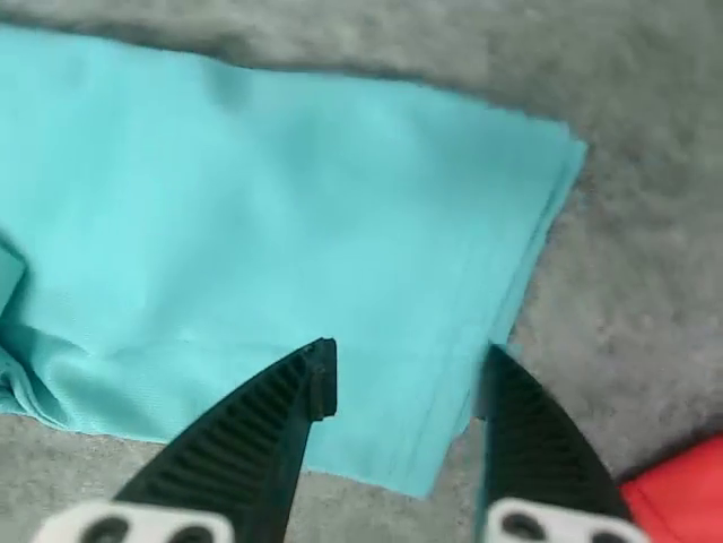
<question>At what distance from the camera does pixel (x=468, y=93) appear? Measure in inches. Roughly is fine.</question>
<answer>6 inches</answer>
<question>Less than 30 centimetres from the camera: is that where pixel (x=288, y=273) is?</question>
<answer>Yes</answer>
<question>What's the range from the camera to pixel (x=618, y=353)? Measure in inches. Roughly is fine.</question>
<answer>8 inches</answer>
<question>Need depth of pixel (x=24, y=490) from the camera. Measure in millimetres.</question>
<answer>236 millimetres</answer>
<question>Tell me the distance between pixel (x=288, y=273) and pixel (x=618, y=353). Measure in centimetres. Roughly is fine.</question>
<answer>13 centimetres</answer>
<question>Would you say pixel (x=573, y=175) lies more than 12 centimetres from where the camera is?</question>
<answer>Yes</answer>
